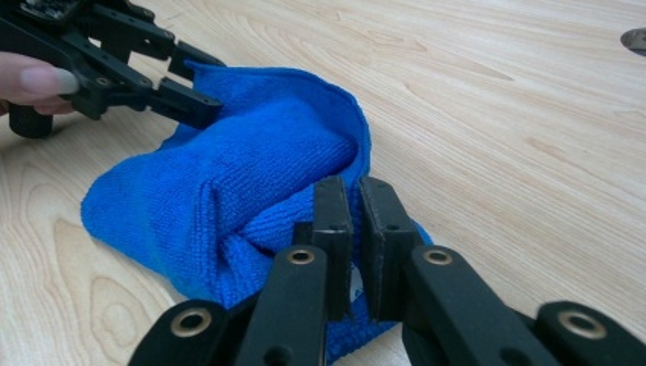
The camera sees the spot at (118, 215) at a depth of 16.7 centimetres.
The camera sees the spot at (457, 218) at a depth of 16.9 centimetres.
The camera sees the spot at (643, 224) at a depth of 15.7 centimetres.
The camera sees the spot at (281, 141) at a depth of 17.1 centimetres.
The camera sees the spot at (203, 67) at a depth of 22.9 centimetres.
